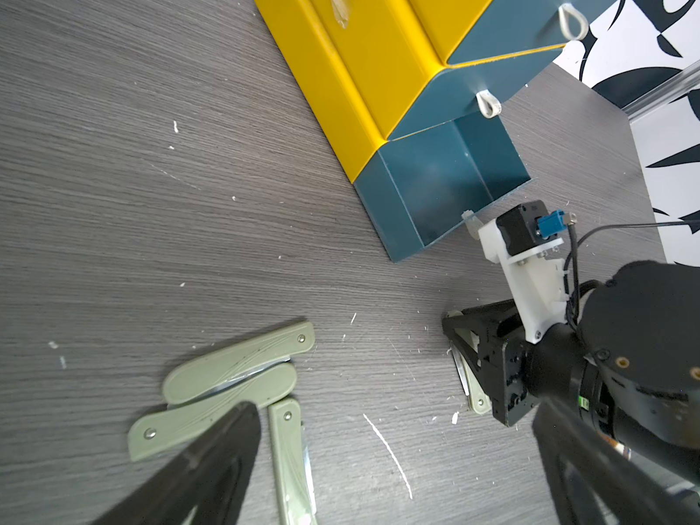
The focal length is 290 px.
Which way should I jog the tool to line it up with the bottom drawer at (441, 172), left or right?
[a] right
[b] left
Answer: [a]
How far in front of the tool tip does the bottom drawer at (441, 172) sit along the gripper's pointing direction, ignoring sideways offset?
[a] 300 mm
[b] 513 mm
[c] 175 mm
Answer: [a]
